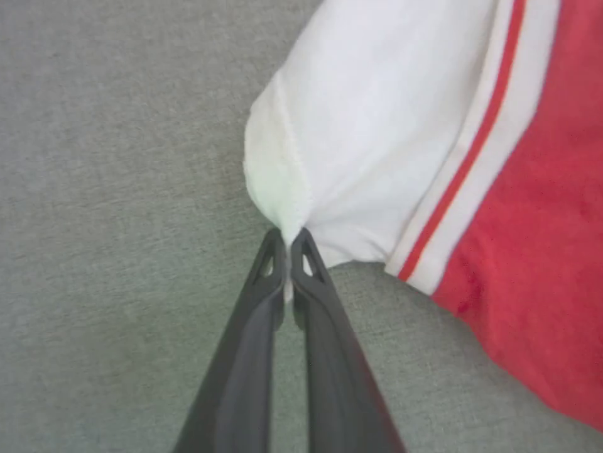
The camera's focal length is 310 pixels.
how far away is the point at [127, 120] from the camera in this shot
11.8 cm
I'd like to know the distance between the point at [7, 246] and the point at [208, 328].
9.5 cm
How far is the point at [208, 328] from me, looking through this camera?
12.0 cm
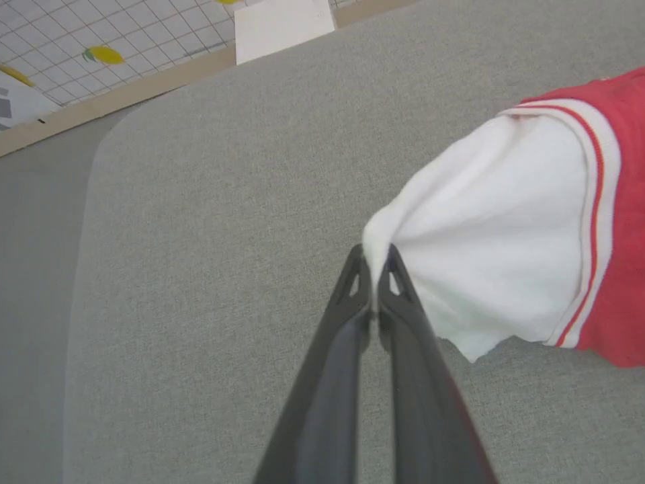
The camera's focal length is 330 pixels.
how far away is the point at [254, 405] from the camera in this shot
24.3 cm
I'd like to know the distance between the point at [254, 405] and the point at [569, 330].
20.9 cm
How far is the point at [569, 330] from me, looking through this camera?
15.5 cm
